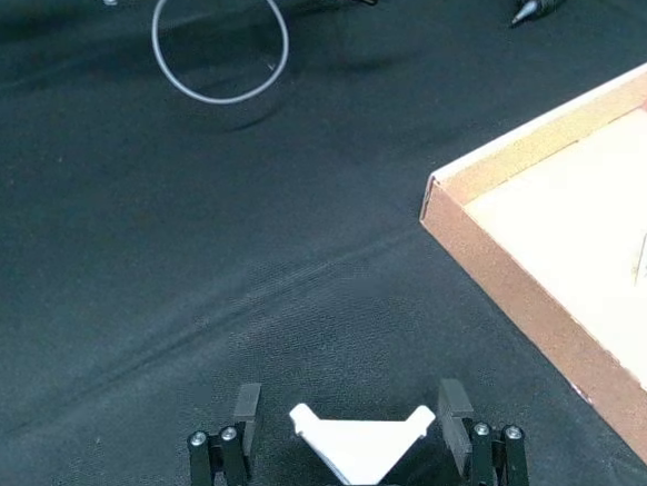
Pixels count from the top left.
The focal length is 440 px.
What depth does the camera see the silvery angle iron located at x=361, y=447 at (cm)?
=> 15.8 cm.
What depth does the camera see point x=587, y=459 at (cm)?
=> 18.8 cm.
What depth does the camera see point x=511, y=384 at (cm)?
=> 20.5 cm.
